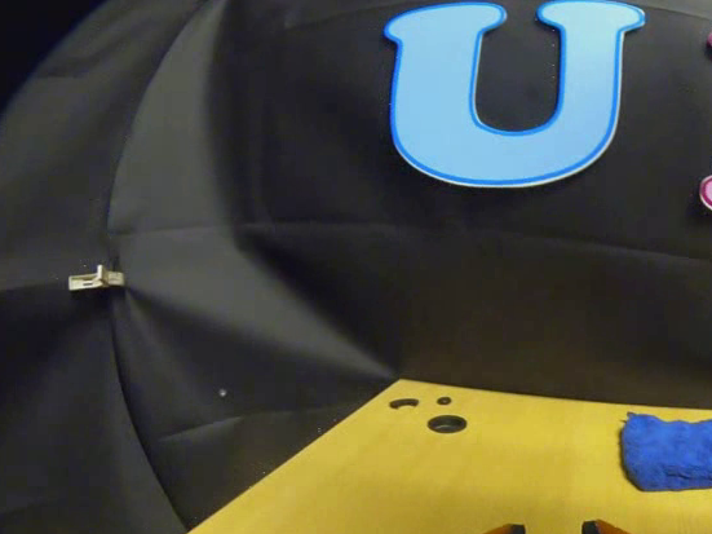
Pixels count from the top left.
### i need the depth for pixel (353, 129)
57.9cm

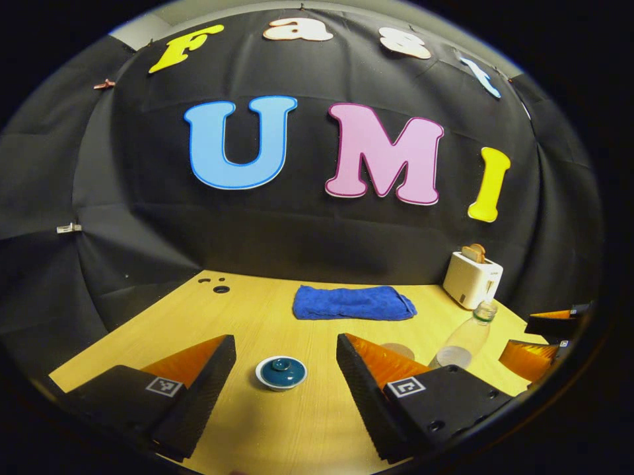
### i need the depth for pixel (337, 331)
45.7cm

